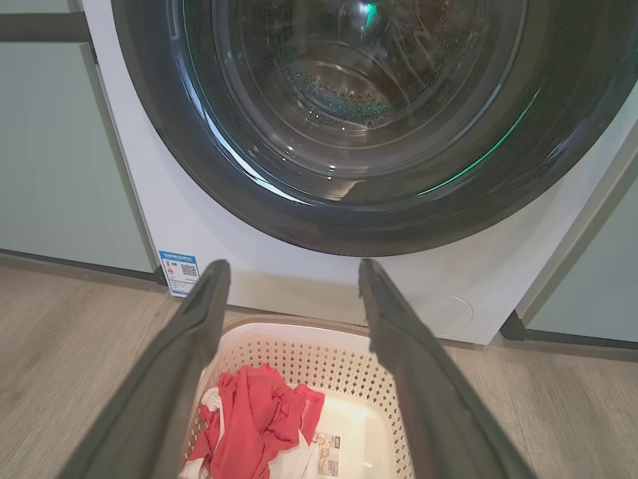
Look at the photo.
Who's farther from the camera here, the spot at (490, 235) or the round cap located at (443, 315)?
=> the round cap located at (443, 315)
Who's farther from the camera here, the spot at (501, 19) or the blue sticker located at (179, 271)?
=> the blue sticker located at (179, 271)
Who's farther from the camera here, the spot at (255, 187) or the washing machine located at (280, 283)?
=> the washing machine located at (280, 283)
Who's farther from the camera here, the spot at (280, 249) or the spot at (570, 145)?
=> the spot at (280, 249)
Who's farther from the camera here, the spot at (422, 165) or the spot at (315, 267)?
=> the spot at (315, 267)
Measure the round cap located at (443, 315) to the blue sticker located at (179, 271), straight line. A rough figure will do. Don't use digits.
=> four hundred sixty-six millimetres
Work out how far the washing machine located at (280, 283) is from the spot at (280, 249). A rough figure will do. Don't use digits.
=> seventy-nine millimetres
